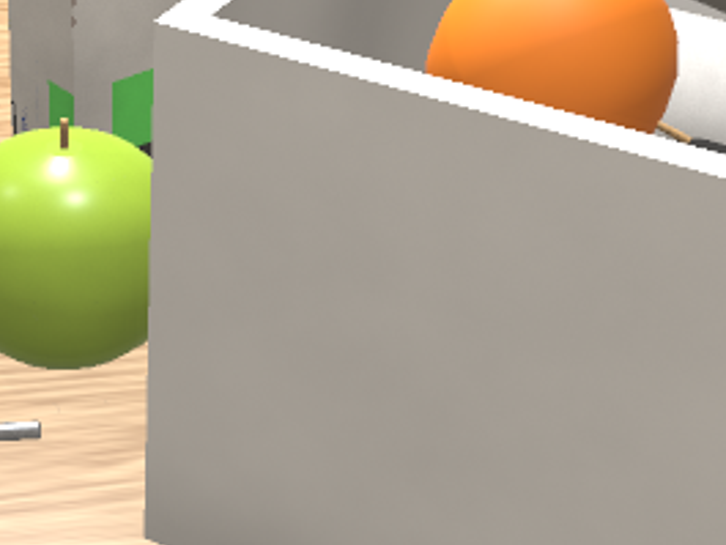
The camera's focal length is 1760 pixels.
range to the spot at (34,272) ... 54cm.
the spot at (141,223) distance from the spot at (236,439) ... 10cm.
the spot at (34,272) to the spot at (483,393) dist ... 17cm.
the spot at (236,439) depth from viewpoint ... 49cm.
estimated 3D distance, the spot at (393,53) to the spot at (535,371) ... 17cm.
